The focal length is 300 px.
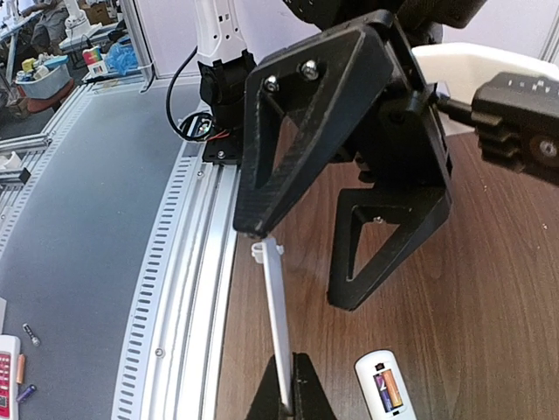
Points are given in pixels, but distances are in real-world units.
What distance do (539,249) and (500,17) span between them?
0.52 meters

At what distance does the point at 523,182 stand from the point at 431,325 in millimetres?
364

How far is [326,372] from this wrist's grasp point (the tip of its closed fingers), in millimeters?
241

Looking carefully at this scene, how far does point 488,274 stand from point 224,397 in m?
0.38

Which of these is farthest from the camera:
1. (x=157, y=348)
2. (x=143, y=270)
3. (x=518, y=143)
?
(x=143, y=270)

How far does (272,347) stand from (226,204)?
0.21 meters

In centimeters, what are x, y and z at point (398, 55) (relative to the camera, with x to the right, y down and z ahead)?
(4.9, -6.4, 10.8)

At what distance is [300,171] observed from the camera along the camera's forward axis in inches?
3.43

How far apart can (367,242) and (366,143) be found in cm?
25.9

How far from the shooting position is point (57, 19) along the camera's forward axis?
5.561ft

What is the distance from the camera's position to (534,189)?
431 millimetres

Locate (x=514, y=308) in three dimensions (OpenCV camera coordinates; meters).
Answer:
(0.323, 0.141, 0.311)

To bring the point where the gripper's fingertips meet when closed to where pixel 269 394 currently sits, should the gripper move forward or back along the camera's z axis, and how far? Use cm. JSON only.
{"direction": "back", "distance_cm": 2.6}

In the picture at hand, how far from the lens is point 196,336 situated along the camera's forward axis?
0.32 metres

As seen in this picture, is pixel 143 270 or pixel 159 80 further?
pixel 159 80

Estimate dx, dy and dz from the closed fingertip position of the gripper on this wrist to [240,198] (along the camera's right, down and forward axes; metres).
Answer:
(-0.016, -0.058, 0.007)

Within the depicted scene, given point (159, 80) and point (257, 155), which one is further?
point (159, 80)

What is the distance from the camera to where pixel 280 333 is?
86 mm

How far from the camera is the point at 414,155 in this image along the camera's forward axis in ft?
0.42

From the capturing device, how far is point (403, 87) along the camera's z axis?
113 mm

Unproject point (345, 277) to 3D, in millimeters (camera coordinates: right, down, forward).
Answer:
(30, 34, 139)

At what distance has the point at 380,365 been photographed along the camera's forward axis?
0.28 m

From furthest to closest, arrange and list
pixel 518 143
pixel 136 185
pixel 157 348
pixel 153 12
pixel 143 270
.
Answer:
pixel 153 12 → pixel 136 185 → pixel 143 270 → pixel 157 348 → pixel 518 143

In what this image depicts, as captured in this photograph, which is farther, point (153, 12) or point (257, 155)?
point (153, 12)

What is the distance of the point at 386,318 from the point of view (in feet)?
1.06

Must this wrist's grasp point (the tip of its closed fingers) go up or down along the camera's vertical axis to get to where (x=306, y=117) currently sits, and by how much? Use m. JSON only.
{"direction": "up", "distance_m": 0.083}

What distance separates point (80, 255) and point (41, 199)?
19.7 cm
